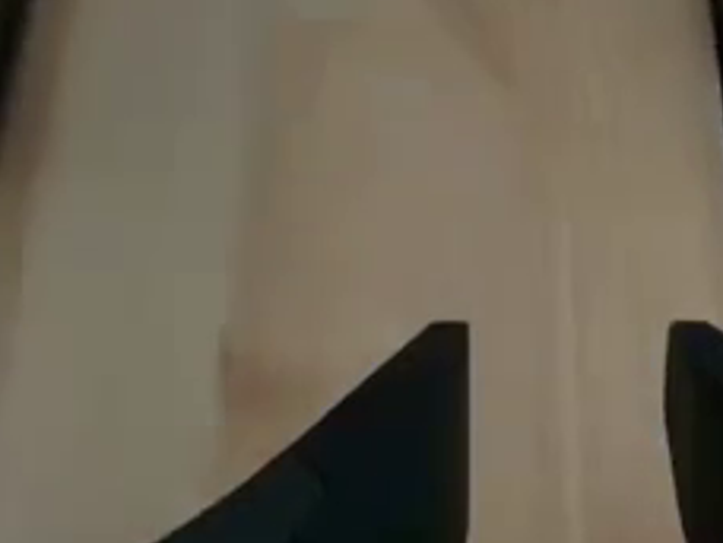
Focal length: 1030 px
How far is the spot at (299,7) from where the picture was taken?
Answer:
30.2 cm
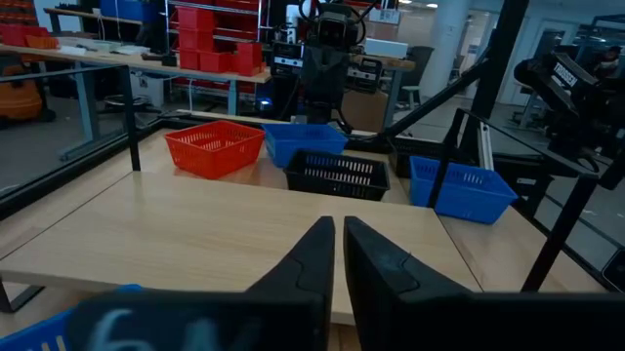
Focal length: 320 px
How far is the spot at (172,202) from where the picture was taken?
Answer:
37.0 cm
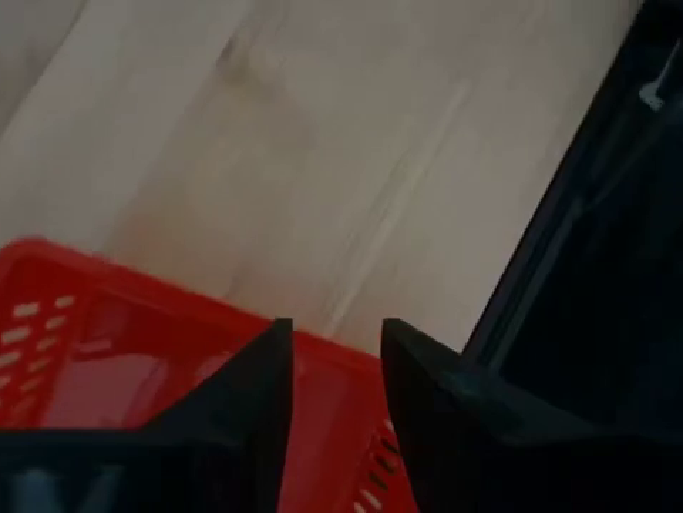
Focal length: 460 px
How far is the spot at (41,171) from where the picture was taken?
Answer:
15.9 cm
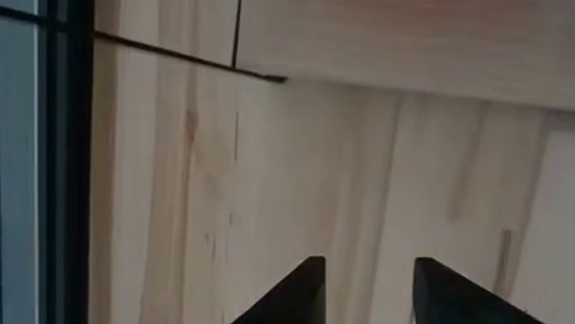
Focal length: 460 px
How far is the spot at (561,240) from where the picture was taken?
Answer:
20.6 cm
